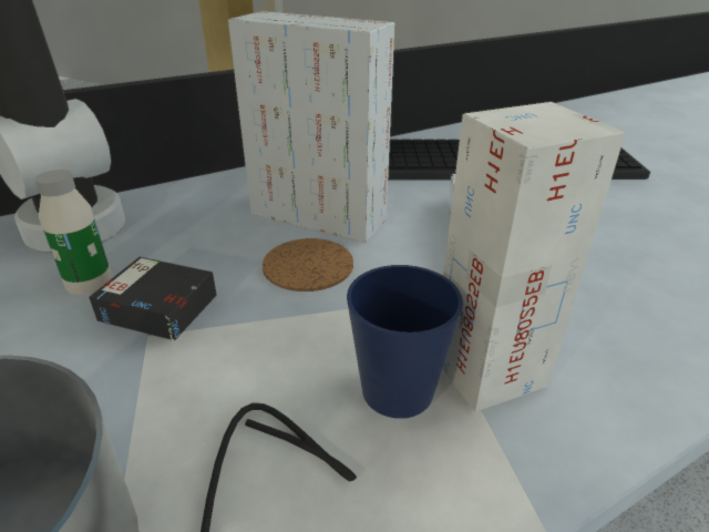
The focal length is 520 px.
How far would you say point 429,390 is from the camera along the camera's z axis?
0.38 m

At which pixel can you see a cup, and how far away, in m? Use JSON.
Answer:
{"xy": [398, 356], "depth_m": 0.345}

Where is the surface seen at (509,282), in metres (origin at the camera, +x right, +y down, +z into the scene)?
(0.099, 0.010, 0.333)

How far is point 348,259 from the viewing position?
0.57m

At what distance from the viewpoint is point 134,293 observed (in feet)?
1.55

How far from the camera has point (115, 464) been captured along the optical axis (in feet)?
0.94

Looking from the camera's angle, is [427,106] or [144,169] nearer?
[144,169]

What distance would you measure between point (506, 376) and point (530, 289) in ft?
0.26

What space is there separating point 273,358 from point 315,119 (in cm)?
25.8

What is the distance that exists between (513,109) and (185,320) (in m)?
0.33

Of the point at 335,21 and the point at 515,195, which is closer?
the point at 515,195

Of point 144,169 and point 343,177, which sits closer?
point 343,177

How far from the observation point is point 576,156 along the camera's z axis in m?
0.30

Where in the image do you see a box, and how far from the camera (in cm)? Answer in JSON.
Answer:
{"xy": [316, 119], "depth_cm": 55.0}

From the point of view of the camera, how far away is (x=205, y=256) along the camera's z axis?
580 millimetres

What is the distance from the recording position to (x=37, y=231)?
1.854 feet

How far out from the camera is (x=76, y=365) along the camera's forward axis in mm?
439

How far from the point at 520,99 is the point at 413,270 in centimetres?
81.3

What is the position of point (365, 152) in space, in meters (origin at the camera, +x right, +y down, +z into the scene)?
(0.011, -0.119, 0.544)
